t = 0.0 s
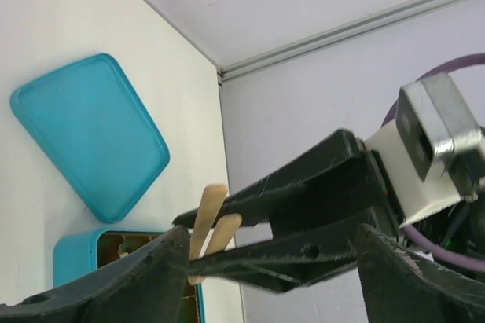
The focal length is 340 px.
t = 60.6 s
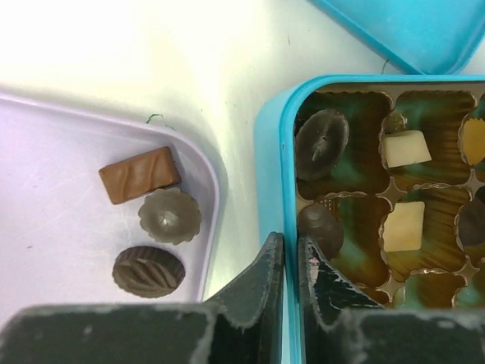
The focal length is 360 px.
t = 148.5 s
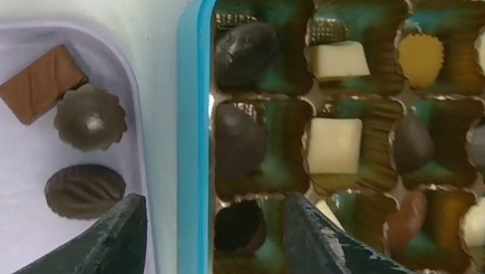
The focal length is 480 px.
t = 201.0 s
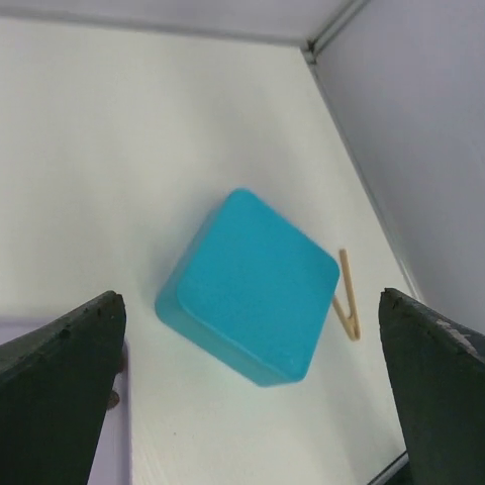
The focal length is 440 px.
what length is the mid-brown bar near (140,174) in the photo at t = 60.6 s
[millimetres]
36
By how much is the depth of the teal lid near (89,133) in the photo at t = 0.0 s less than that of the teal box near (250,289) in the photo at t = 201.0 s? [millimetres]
70
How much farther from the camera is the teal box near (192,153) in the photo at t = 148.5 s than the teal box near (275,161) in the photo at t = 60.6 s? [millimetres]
55
